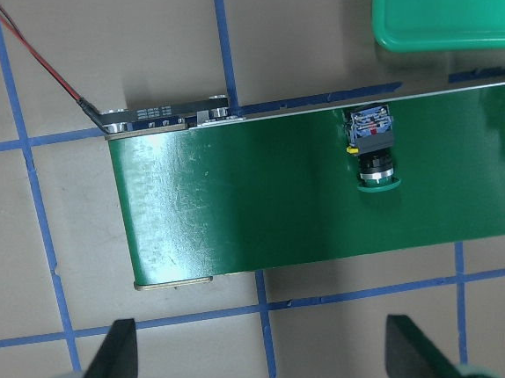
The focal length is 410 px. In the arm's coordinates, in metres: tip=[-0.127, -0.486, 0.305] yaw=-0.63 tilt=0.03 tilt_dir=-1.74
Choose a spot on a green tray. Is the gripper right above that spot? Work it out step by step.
Green tray: pixel (441, 9)
Spot straight below the gripper: (236, 203)
Offset right in the image ≈ 0.223 m
Offset up in the image ≈ 0.195 m
Image right, in the arm's axes = (cos(yaw), sin(yaw)) = (cos(-0.63), sin(-0.63)) = (0.808, -0.589)
Image up, in the arm's axes = (-sin(yaw), cos(yaw)) = (0.589, 0.808)
Move = offset right × image right + offset up × image up = 0.223 × (0.808, -0.589) + 0.195 × (0.589, 0.808) = (0.295, 0.026) m
Goal = tip + move = (-0.127, -0.486) + (0.295, 0.026) = (0.168, -0.460) m
Length of the move = √(0.295² + 0.026²) = 0.296 m
Lined up (within 0.02 m)? 0.296 ≥ 0.02, so no
